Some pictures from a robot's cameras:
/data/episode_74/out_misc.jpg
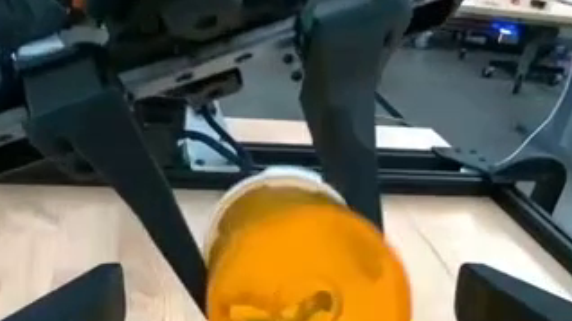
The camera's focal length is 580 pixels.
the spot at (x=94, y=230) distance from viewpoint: 47.2 cm.
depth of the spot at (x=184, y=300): 41.3 cm.
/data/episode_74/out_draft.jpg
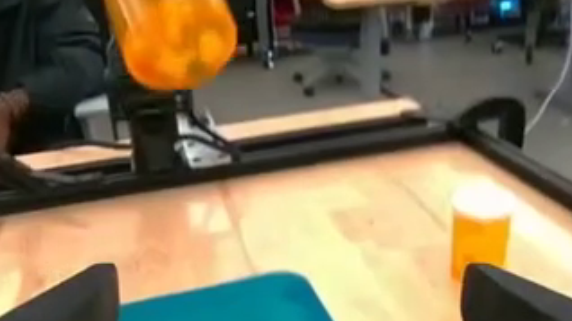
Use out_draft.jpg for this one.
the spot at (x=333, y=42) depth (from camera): 337.6 cm.
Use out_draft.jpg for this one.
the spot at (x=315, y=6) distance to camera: 303.7 cm.
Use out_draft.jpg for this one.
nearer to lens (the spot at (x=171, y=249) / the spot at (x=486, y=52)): The spot at (x=171, y=249).
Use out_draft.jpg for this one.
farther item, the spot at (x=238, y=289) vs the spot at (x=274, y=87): The spot at (x=274, y=87).
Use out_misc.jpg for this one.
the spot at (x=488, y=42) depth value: 450.0 cm.
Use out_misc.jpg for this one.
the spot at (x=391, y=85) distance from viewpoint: 370.0 cm.
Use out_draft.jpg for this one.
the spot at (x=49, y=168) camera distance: 64.8 cm.
